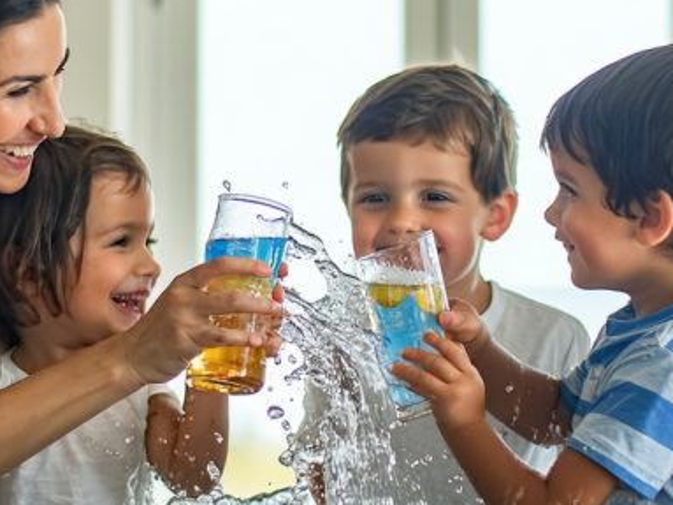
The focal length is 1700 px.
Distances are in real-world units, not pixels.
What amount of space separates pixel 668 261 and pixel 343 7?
128 inches

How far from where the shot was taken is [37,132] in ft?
5.82

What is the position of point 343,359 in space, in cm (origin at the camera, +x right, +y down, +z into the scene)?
(1, 12, 189)

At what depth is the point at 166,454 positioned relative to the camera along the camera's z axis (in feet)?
6.21

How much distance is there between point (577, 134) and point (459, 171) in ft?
1.39

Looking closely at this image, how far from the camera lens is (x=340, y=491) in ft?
5.84

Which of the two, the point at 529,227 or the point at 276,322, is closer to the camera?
the point at 276,322

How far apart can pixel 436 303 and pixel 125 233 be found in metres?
0.48

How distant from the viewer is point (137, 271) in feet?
6.24

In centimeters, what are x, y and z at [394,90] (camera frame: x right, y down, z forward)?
(7, -21, 218)

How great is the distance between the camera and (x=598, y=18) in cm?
490

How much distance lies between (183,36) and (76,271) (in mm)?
3083

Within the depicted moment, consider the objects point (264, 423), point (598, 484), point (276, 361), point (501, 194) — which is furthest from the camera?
point (264, 423)

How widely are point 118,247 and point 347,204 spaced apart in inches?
15.8

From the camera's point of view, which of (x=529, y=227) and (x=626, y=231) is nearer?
(x=626, y=231)

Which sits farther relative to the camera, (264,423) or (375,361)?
(264,423)

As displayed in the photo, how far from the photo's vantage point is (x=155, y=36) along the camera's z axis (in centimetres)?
488

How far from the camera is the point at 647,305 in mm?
1728

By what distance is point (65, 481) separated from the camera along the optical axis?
1.85 m

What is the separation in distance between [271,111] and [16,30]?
315 centimetres

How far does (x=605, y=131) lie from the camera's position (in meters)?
1.72

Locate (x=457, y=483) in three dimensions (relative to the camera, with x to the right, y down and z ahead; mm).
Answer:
(138, 262, 1932)

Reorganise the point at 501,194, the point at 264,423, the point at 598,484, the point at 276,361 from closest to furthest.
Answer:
the point at 598,484 < the point at 276,361 < the point at 501,194 < the point at 264,423
